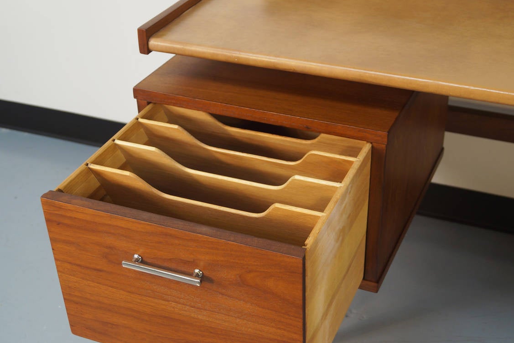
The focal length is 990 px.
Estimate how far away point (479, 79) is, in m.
1.42
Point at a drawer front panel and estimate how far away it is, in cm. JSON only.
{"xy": [177, 311], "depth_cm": 142.8}
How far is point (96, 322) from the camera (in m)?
1.51
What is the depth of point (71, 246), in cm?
145.0
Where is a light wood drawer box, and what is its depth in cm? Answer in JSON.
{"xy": [221, 233], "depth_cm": 133.8}
